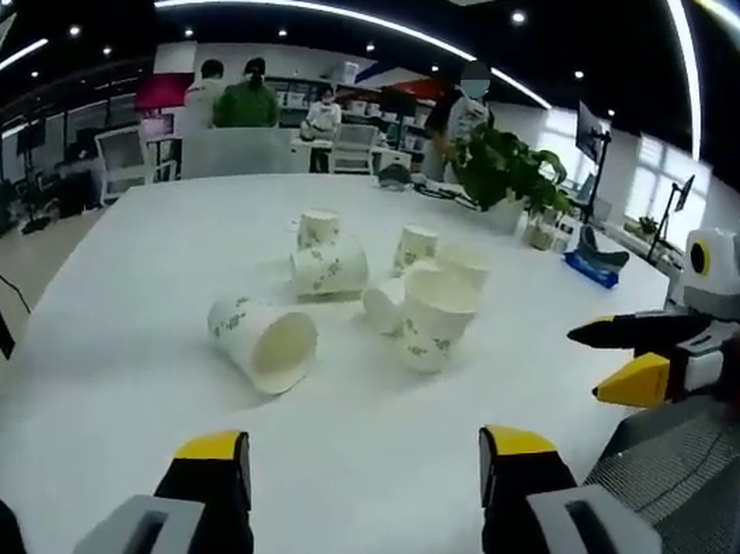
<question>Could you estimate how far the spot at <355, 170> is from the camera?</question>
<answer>approximately 117.8 inches</answer>
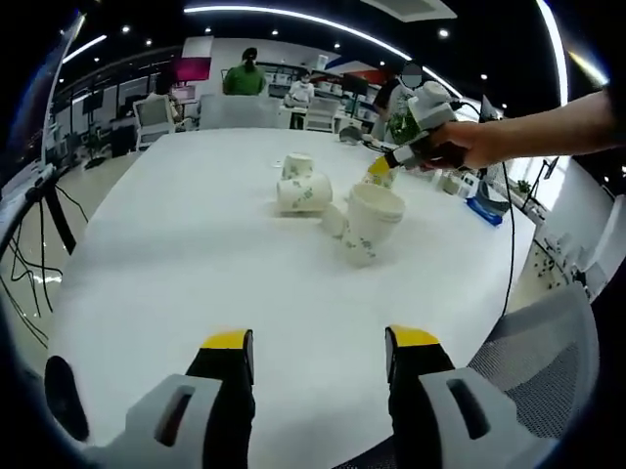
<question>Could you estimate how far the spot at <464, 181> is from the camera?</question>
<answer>approximately 27.9 inches</answer>
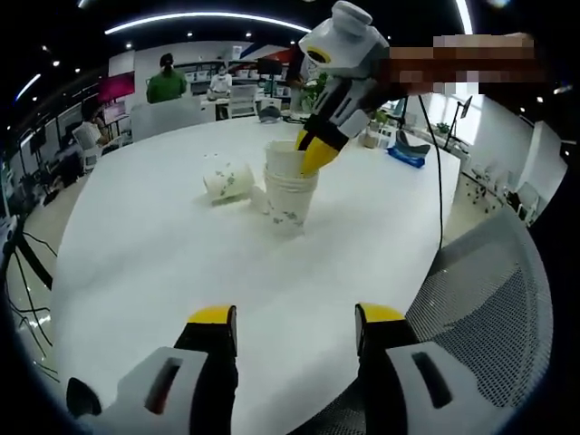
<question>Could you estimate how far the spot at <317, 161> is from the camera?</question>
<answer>approximately 8.0 inches</answer>
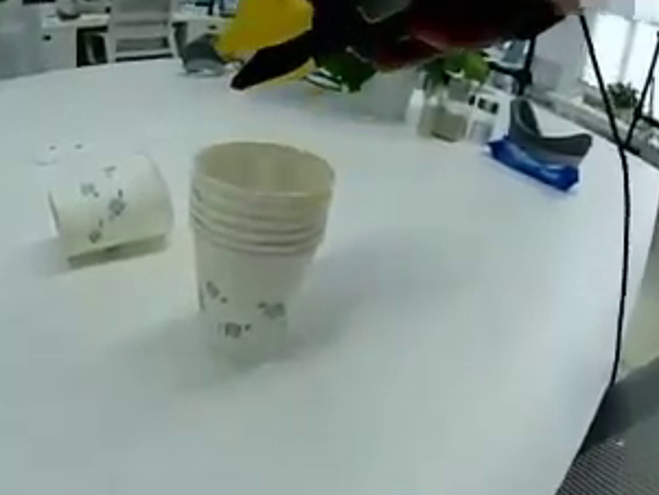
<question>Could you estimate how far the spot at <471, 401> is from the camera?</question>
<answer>approximately 10.9 inches</answer>
